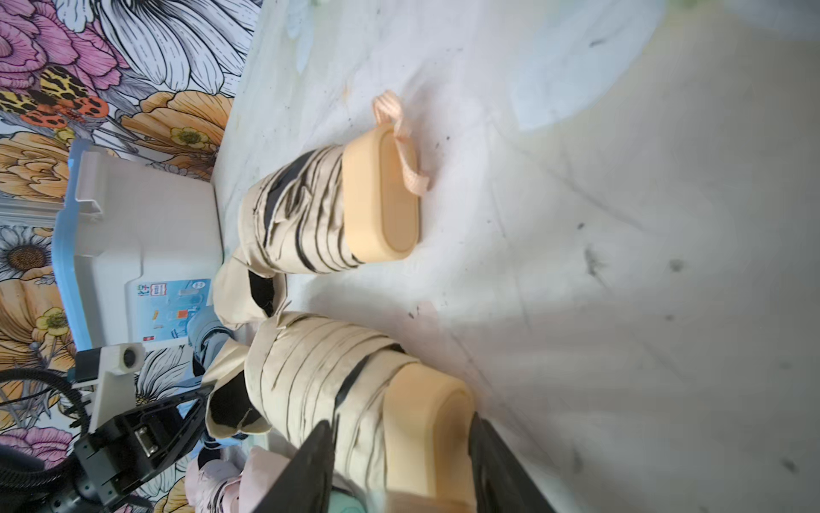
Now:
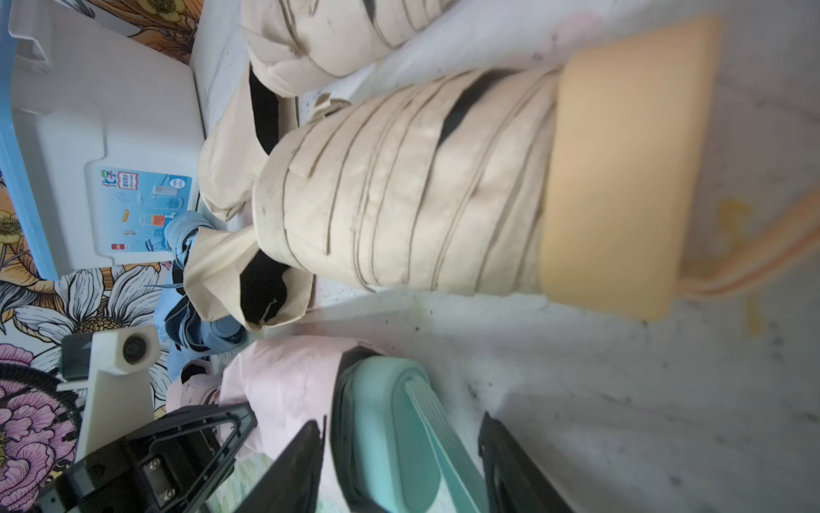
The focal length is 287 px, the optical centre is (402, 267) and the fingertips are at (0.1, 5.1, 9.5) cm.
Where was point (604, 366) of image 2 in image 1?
out of view
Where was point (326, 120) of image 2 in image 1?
[283, 339]
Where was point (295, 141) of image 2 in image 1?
[267, 343]
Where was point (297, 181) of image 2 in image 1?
[267, 382]
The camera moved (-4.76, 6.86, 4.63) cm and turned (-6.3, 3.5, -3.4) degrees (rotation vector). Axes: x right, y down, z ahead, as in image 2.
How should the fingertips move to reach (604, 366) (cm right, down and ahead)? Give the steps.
Match in image 1: out of view, so can't triangulate
Depth ≈ 8.3 cm
Right of the camera ≈ 5.8 cm
Down from the camera ≈ 2.6 cm
Offset = (right, down, depth) - fingertips = (5.8, 2.6, 8.3) - (0.1, 5.1, 9.5) = (5.7, -2.5, -1.2) cm
Between the fingers? no
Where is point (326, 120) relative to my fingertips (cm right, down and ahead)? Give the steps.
Match in image 1: (283, 339)
Lens distortion: small, but non-square pixels can throw off triangulation
Depth ≈ 11.5 cm
Right of the camera ≈ -3.1 cm
Down from the camera ≈ -5.5 cm
Offset = (right, down, depth) - fingertips = (-3.1, -5.5, 11.5) - (0.1, 5.1, 9.5) = (-3.2, -10.6, 2.0) cm
Between the fingers? no
